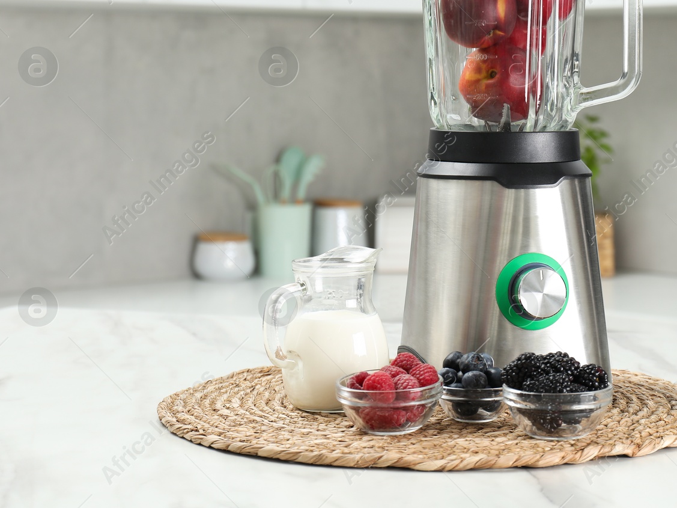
How much is the width of the glass milk jug?
=> 0.093 meters
Give me the range from the camera to the glass milk jug.
=> 1.155 meters
distance the woven placemat located at (442, 436) and the blender located at (509, 132)
=> 0.231 meters
